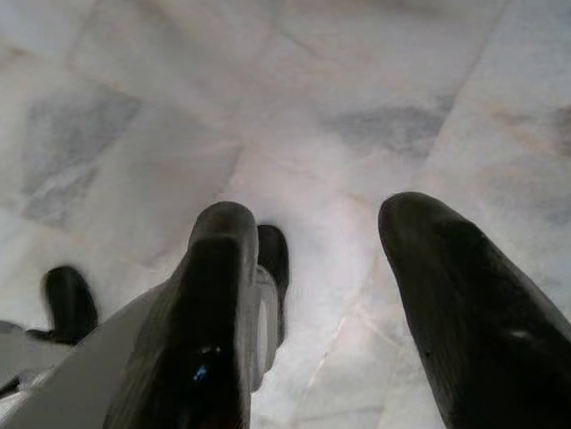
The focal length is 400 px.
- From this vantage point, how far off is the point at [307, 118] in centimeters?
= 64.0
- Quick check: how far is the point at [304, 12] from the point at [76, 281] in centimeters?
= 56.8
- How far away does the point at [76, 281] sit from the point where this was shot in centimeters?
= 62.6
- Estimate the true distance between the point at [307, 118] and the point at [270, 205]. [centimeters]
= 15.2
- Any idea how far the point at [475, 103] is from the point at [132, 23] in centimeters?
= 57.7
